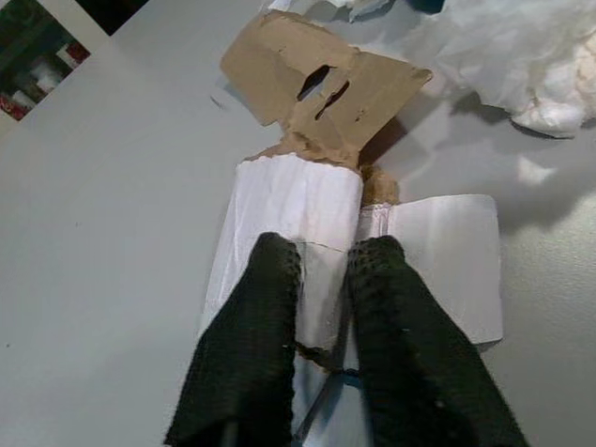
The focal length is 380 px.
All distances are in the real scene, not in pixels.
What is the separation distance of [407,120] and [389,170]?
0.023m

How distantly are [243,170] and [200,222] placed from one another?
0.043 m

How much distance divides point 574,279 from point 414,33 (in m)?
0.081

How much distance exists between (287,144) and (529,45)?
83 mm

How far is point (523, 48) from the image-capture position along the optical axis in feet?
0.320

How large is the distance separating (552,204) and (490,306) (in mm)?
35

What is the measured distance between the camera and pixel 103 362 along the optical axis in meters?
0.160

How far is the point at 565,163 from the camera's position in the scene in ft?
0.352

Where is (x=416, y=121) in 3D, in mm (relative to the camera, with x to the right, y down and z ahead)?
(44, -38, 142)

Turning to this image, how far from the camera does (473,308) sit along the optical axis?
0.096 meters

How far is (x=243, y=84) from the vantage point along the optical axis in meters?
0.222

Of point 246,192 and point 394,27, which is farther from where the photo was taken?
point 394,27

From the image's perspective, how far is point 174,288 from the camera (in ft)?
0.537

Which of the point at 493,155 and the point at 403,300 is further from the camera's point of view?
the point at 493,155

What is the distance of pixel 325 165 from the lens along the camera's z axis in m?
0.124

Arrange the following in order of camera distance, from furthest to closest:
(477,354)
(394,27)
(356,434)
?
(394,27) > (356,434) > (477,354)

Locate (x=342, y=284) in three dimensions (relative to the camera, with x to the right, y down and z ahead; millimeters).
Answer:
(12, 16, 103)

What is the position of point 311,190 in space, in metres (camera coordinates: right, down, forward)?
(0.004, -0.010, 0.120)

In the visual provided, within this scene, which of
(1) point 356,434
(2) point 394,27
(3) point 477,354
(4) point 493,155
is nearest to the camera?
(3) point 477,354

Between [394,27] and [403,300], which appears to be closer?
[403,300]

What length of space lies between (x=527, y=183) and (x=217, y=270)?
10.6 centimetres

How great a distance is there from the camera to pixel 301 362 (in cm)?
9.9

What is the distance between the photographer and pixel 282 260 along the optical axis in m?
0.086
